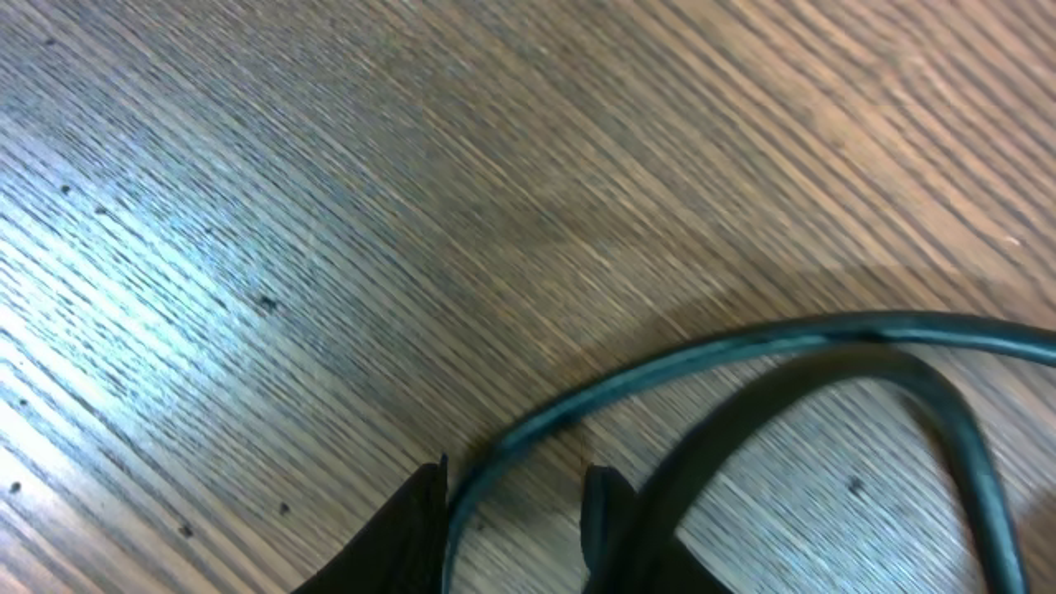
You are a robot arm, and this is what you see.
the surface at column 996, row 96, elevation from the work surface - 0.0 cm
